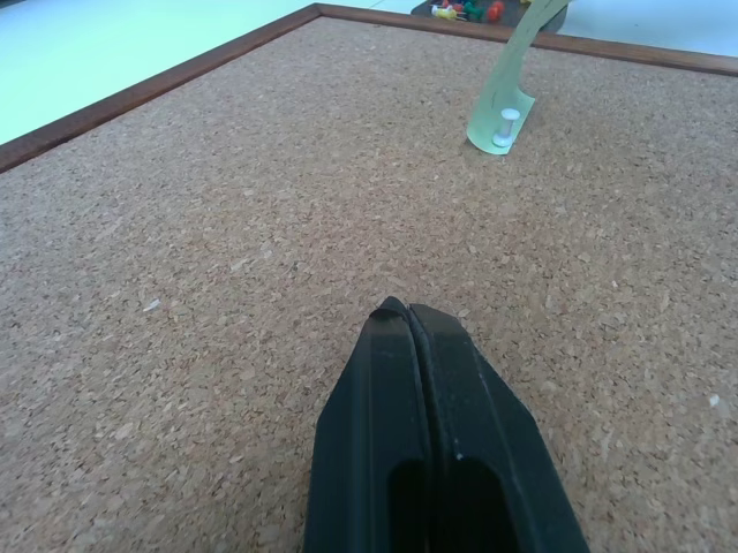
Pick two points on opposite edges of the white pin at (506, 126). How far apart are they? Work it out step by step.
Actual size: about 1.5 cm
Endpoints: (500, 147), (512, 108)
Size in the image = sqrt((512 - 500)^2 + (147 - 108)^2) = 41 px
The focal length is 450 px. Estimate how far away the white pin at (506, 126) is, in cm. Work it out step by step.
Distance from the camera = focal length * actual size / size in the image = 450 * 1.5 / 41 = 16.5 cm
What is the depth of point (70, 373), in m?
0.11
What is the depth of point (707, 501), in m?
0.08
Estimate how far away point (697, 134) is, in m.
0.17
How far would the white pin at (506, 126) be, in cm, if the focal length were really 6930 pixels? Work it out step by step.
Distance from the camera = focal length * actual size / size in the image = 6930 * 1.5 / 41 = 253.5 cm
